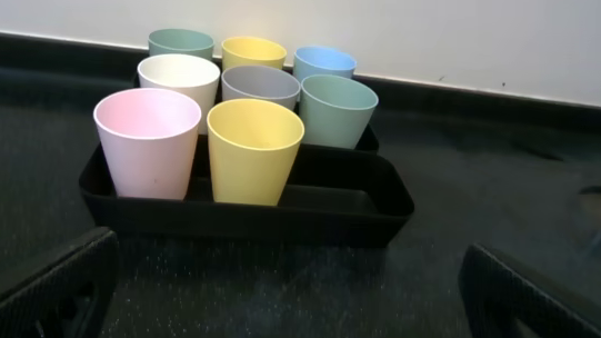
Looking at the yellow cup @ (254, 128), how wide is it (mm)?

62 millimetres.

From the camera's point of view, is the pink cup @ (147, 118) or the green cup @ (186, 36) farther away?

The green cup.

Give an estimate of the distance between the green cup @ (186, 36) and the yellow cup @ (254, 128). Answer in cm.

19.9 centimetres.

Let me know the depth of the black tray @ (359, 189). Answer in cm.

35.7 centimetres.

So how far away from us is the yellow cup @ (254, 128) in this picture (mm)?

303 millimetres.

